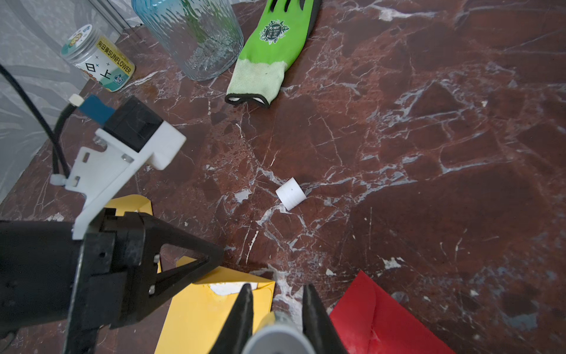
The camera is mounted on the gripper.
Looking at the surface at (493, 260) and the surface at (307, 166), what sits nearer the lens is the surface at (493, 260).
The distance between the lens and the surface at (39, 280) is 4.3 inches.
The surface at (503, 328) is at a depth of 5.2 inches.
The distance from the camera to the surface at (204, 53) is 12.2 inches.
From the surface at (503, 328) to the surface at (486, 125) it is 5.9 inches.
